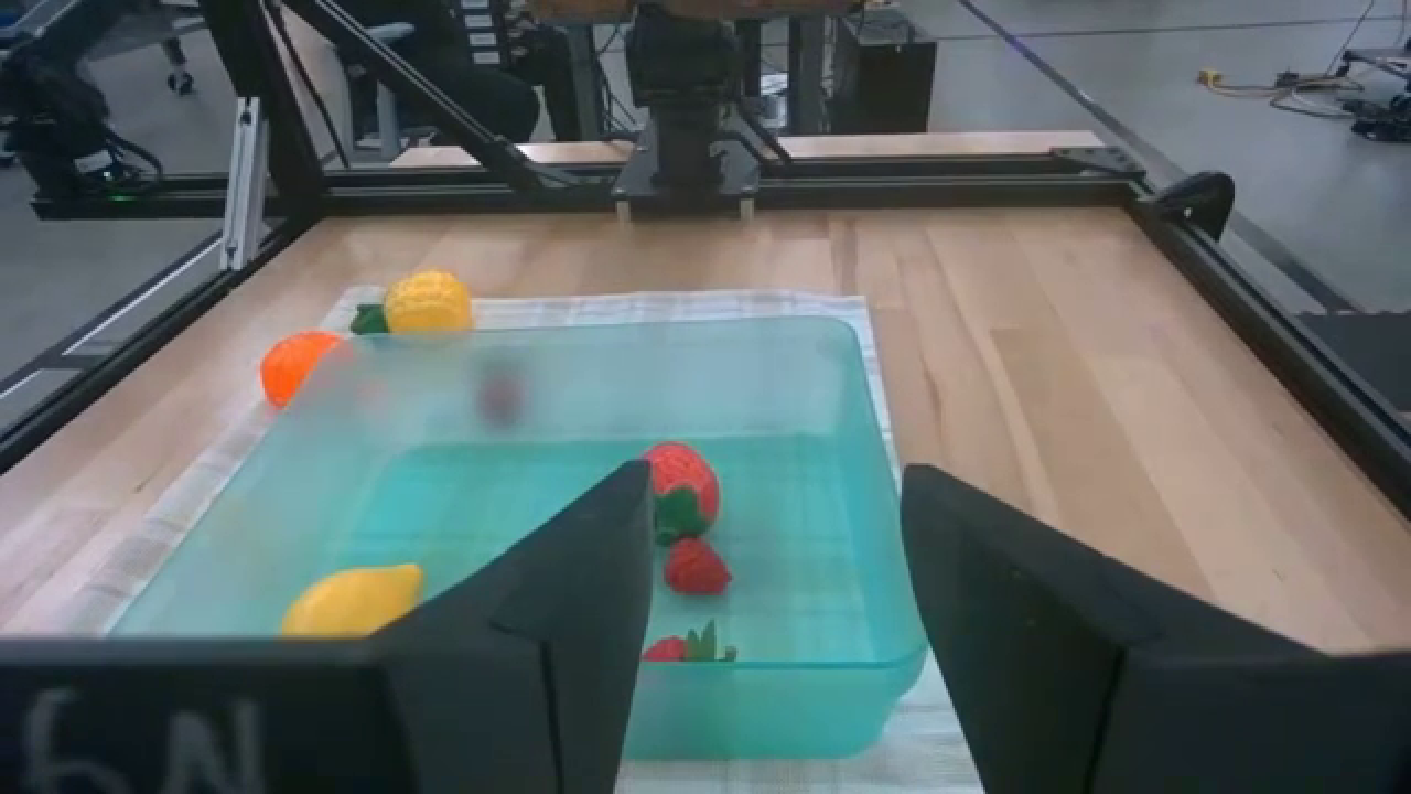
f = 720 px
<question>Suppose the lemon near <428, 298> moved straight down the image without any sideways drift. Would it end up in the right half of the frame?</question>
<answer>no</answer>
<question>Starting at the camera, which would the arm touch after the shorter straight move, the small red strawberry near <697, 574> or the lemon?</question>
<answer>the small red strawberry</answer>
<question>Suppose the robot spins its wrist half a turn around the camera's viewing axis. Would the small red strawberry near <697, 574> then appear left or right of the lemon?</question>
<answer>left</answer>
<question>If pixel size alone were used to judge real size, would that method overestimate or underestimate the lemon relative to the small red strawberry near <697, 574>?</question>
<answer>underestimate</answer>
